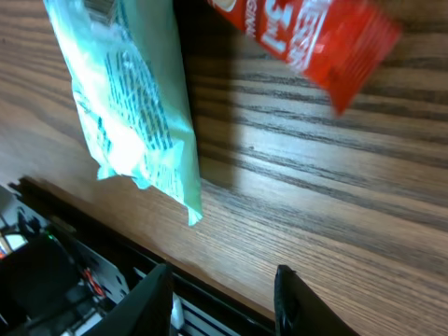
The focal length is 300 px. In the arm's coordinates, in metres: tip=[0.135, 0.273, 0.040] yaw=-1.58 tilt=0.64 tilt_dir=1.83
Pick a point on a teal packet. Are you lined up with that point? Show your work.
Teal packet: pixel (133, 103)
Spot straight below the gripper: (295, 192)
Error right in the picture ≈ -0.063 m
Error up in the picture ≈ 0.035 m
Picture right, in the arm's axes = (cos(yaw), sin(yaw)) = (cos(-1.58), sin(-1.58)) = (-0.009, -1.000)
Picture up, in the arm's axes = (-sin(yaw), cos(yaw)) = (1.000, -0.009)
Move = error right × picture right + error up × picture up = -0.063 × (-0.009, -1.000) + 0.035 × (1.000, -0.009) = (0.036, 0.063) m
New position = tip + move = (0.135, 0.273) + (0.036, 0.063) = (0.171, 0.336) m
Distance to move = √(0.036² + 0.063²) = 0.073 m
Lined up (within 0.02 m)? 0.073 ≥ 0.02, so no
